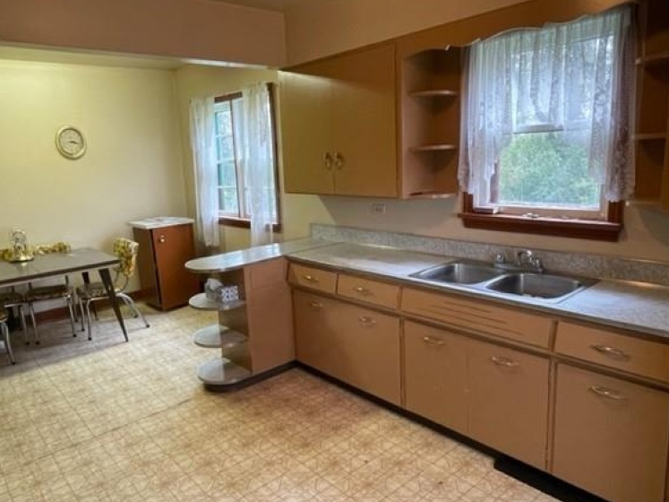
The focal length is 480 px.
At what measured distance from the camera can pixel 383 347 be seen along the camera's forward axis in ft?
9.59

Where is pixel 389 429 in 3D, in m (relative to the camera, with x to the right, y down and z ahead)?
(0.32, 1.04, 2.82)

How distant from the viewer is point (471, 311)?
2421 mm

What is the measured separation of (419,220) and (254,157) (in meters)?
1.85

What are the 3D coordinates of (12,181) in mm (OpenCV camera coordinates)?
(-3182, -685, 4677)

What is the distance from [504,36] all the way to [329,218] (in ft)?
6.24

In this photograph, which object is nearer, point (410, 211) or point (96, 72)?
point (410, 211)

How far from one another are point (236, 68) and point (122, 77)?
158 cm

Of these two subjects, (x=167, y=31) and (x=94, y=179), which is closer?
(x=167, y=31)

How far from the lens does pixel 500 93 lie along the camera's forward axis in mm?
2713

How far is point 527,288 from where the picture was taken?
8.94ft

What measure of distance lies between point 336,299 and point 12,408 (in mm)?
2319

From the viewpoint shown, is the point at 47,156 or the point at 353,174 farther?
the point at 47,156

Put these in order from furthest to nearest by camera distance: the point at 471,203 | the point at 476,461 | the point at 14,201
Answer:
the point at 14,201
the point at 471,203
the point at 476,461

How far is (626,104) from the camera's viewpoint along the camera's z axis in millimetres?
2273

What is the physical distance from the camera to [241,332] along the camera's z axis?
11.2ft

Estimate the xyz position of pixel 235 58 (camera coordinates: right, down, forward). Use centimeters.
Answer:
(-73, -141, 353)

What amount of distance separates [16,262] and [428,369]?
151 inches

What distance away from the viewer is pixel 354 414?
2988 millimetres

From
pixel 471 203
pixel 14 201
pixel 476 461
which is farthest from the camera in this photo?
pixel 14 201

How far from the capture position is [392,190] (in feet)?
10.0

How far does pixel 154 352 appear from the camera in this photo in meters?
4.09

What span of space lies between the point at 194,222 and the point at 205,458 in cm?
353
